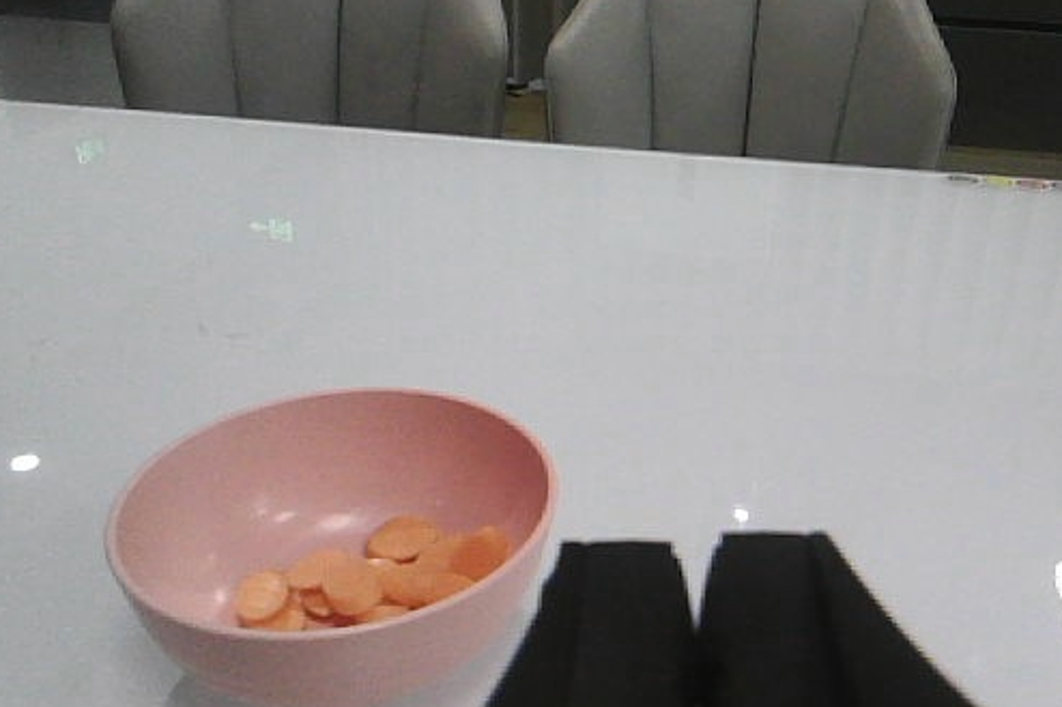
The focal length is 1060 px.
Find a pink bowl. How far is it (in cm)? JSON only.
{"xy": [286, 480], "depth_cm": 37.8}
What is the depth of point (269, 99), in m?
1.390
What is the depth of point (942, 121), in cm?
119.8
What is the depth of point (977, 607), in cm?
39.5
